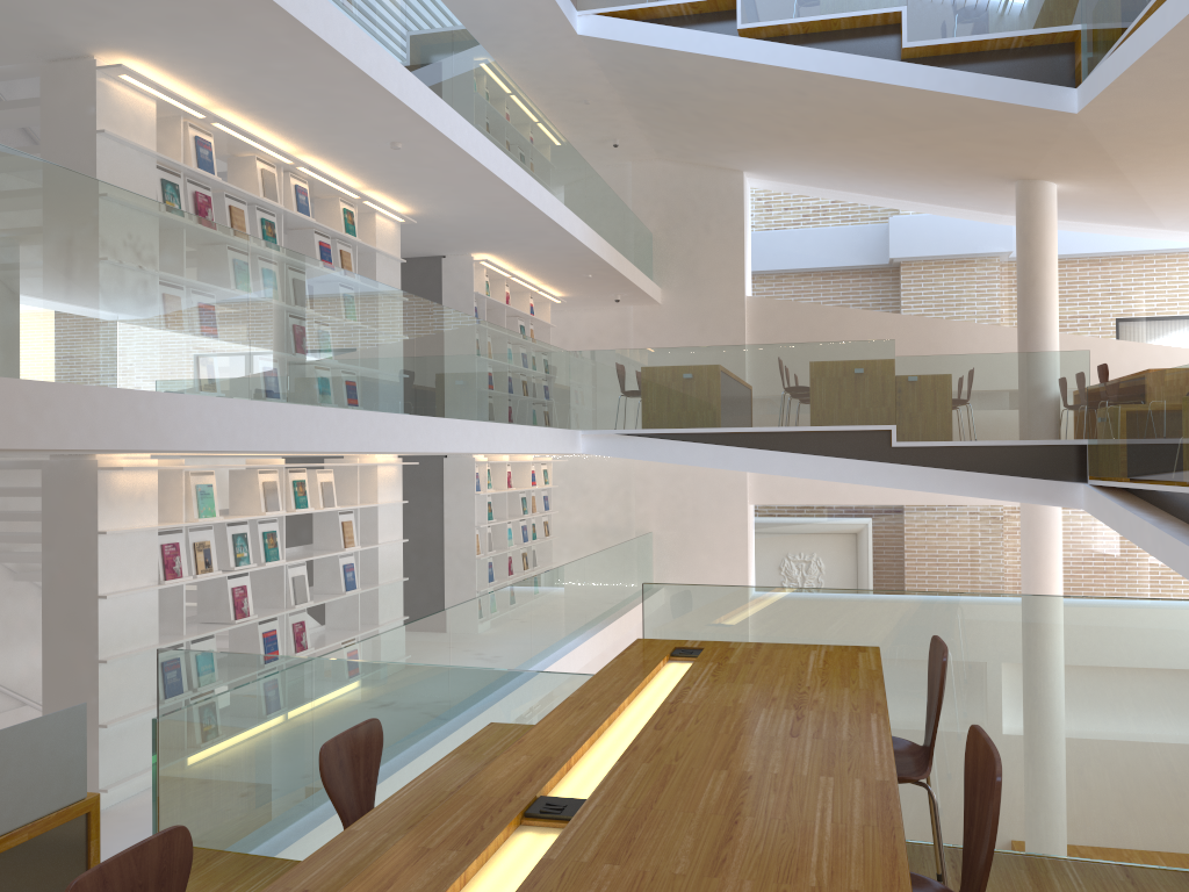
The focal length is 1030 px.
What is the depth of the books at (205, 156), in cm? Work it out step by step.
Endpoints: (195, 135), (214, 173)
Actual size ≈ 25.2 cm
Size in pixels = √((214 − 195)² + (173 − 135)²) = 42 px
Distance from the camera = focal length × actual size ÷ size in pixels = 1030 × 25.2 ÷ 42 = 618.0 cm
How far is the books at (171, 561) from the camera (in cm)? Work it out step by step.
Endpoints: (169, 542), (173, 580)
Actual size ≈ 21.2 cm
Size in pixels = √((173 − 169)² + (580 − 542)²) = 38 px
Distance from the camera = focal length × actual size ÷ size in pixels = 1030 × 21.2 ÷ 38 = 574.6 cm
